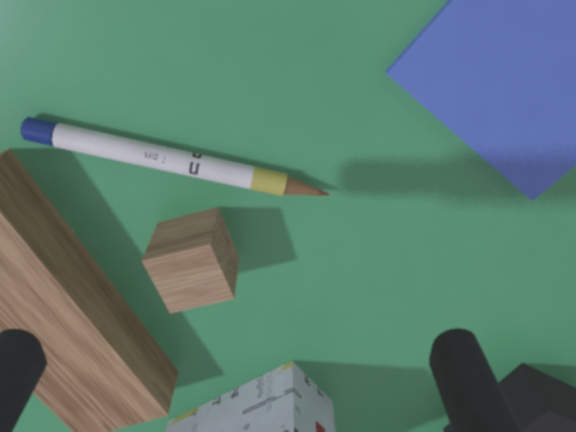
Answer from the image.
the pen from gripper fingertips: 105 mm
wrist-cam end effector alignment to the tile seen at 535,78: 116 mm right / 47 mm up
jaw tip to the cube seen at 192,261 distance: 82 mm
